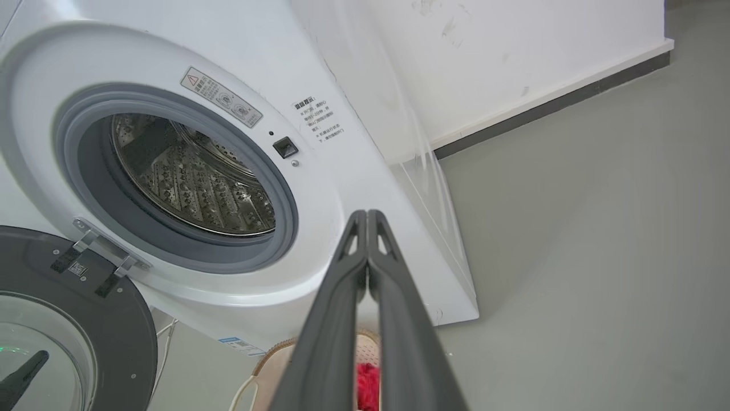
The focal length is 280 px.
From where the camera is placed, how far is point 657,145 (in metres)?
0.589

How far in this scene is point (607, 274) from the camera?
0.485 metres

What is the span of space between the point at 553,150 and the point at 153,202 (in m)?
0.943

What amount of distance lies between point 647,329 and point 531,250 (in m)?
0.221

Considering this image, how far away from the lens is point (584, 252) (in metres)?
0.531

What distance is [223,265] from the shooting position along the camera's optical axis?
0.503 metres

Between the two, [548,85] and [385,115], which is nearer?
[385,115]

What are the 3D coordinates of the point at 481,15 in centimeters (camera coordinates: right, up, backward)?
(30.0, 47.2, -70.2)

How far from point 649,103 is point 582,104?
0.153 metres

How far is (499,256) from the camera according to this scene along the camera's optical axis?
62.1cm

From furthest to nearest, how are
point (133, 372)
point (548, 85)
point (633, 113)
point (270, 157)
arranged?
point (548, 85) > point (633, 113) > point (133, 372) > point (270, 157)

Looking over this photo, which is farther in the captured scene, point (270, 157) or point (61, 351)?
point (61, 351)

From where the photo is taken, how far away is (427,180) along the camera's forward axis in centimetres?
53.8

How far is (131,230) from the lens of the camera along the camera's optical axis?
18.34 inches

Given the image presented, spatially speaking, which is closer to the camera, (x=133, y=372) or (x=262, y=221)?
(x=133, y=372)

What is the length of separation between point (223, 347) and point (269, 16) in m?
0.979

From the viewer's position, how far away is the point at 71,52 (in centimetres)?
27.0

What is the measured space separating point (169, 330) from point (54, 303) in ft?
2.859

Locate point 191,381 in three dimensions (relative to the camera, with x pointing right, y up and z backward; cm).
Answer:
(-54.2, -57.0, -86.6)

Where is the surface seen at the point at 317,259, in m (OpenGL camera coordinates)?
(-0.075, -0.096, -0.465)

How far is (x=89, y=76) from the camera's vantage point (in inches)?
11.35

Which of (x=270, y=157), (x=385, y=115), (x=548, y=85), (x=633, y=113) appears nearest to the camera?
(x=270, y=157)

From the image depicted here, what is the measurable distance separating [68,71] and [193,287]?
41.7 cm
